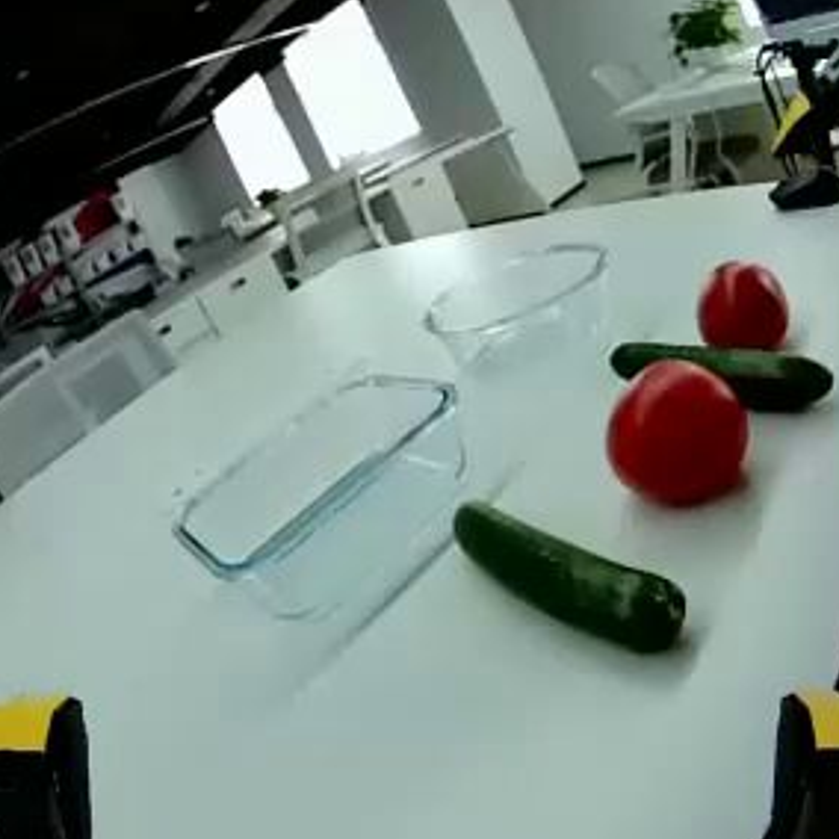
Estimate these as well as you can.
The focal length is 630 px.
If this image were a map with north pointing down, which of the cucumber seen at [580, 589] or the tomato seen at [680, 420] would lie further north?
[A] the cucumber [B] the tomato
[A] the cucumber
Compared with the tomato seen at [680, 420], does the cucumber have more room between it and the photo's bottom edge?
[A] yes [B] no
[B] no
In photo terms, if a rope tied to the tomato seen at [680, 420] is pulled rightwards, does the tomato seen at [680, 420] move toward the centre or away from the centre?
[A] toward the centre [B] away from the centre
[B] away from the centre
